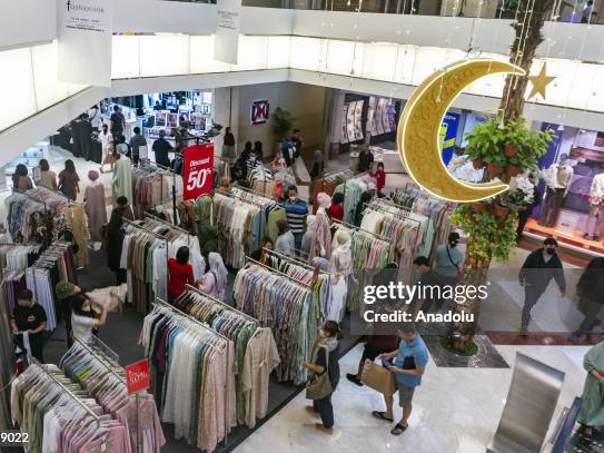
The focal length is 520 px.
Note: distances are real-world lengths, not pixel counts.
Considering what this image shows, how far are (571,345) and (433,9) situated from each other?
751 centimetres

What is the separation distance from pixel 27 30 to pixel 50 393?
3157mm

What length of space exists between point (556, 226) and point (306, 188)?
6737mm

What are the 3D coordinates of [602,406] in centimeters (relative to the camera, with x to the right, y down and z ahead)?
(361, 217, 630)

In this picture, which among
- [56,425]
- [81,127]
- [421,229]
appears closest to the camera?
[56,425]

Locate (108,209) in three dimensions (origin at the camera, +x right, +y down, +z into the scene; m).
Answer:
(-4.58, -0.39, 12.11)

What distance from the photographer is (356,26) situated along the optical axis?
503 inches

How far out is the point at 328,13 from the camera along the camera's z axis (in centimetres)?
1317

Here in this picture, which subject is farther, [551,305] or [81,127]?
[81,127]

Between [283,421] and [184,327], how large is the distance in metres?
1.85

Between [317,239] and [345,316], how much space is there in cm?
137

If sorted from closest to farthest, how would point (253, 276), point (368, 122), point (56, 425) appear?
point (56, 425), point (253, 276), point (368, 122)

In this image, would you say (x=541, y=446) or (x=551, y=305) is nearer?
(x=541, y=446)

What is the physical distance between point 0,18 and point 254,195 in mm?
5870

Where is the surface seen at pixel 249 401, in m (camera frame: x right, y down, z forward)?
(-0.60, 2.01, 5.94)

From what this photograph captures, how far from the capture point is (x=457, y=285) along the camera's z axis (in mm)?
7866

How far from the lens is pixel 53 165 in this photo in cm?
1555

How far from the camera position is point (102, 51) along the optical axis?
502 cm

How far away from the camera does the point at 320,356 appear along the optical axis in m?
5.64

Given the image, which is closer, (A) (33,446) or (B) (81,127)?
(A) (33,446)

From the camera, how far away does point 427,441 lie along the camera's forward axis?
6286 millimetres

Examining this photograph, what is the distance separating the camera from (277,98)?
693 inches

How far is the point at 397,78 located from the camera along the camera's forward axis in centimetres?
1248
